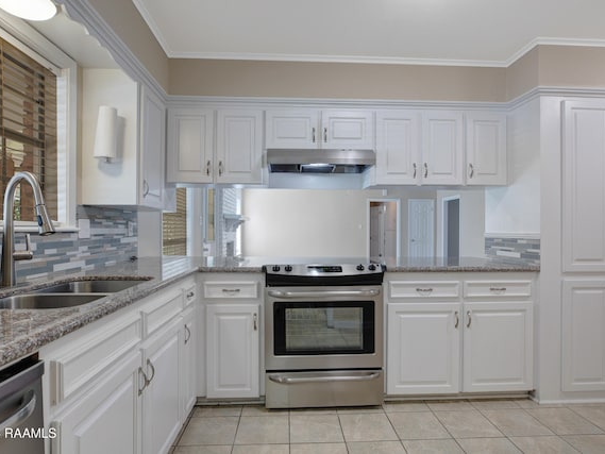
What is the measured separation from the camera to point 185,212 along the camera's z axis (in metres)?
3.69

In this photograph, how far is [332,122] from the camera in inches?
110

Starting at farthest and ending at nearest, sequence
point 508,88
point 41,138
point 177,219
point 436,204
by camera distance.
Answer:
point 436,204 > point 177,219 > point 508,88 > point 41,138

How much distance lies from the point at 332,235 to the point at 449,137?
3713 mm

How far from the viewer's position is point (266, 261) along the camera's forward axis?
2795mm

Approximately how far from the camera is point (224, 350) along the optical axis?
2.35 metres

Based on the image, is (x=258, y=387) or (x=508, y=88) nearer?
(x=258, y=387)

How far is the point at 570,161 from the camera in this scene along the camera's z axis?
8.04 feet

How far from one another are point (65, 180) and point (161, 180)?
2.27ft

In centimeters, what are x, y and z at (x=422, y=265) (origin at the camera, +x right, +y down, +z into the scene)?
(84, 27, 250)

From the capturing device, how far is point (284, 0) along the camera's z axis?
2.13 m

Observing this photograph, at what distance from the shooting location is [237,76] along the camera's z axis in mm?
2775

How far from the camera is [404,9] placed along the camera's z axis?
2208 mm

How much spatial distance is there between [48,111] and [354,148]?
197cm

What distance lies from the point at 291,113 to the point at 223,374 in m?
1.96

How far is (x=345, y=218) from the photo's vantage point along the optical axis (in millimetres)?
6399

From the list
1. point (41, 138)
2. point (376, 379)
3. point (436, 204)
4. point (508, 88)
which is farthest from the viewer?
point (436, 204)

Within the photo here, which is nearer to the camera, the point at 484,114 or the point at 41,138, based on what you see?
the point at 41,138

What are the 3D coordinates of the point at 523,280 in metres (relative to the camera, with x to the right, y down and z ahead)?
(1.53, 0.37, 2.47)

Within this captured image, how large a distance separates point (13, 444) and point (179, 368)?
1204 mm

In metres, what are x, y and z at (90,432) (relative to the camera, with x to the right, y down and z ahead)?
(-0.62, 0.60, 1.05)

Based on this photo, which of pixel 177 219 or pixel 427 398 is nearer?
pixel 427 398

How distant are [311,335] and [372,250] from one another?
5.27 m
